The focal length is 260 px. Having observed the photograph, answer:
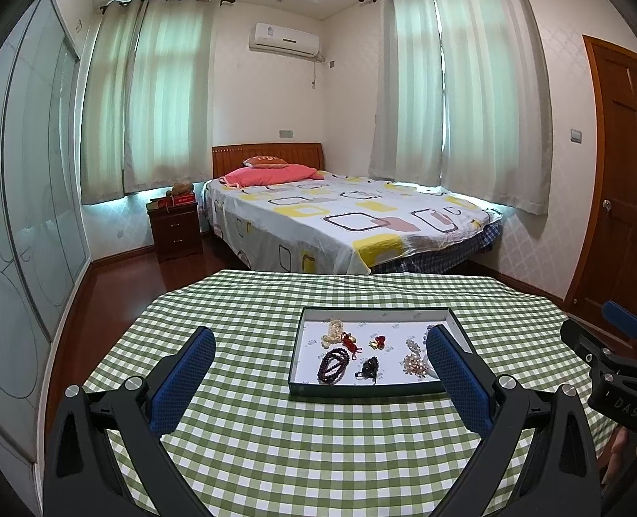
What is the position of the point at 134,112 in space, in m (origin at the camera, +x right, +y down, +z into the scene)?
(-1.640, -1.295, 1.557)

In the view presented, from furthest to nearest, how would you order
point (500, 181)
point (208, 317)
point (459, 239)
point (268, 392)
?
1. point (500, 181)
2. point (459, 239)
3. point (208, 317)
4. point (268, 392)

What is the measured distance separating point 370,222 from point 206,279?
65.6 cm

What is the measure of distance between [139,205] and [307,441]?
2.536 m

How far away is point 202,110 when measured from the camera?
197.1 centimetres

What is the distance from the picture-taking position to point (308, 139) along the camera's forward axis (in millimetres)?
2920

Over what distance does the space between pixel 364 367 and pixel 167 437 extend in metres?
0.346

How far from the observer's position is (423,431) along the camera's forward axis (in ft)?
0.945

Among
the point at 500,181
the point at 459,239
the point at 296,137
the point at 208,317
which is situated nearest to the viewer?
the point at 208,317

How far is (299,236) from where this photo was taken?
99.8cm

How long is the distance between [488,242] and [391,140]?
1.253 meters

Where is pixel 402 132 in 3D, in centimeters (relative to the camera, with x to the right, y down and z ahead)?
(72.2, -108.6, 194.5)

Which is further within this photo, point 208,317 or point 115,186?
point 115,186

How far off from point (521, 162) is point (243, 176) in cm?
223.9

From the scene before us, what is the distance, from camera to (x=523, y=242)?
1425 mm

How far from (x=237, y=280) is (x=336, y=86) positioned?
2800 mm

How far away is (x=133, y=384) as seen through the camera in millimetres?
62

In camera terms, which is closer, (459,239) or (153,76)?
(459,239)

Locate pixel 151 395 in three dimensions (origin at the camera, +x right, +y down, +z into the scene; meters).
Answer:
(-0.056, 0.045, 0.063)

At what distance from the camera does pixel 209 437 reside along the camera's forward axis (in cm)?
27.8

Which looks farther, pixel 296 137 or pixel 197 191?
pixel 296 137

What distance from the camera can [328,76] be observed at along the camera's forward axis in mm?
2580

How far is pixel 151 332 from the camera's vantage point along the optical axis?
1.570 feet
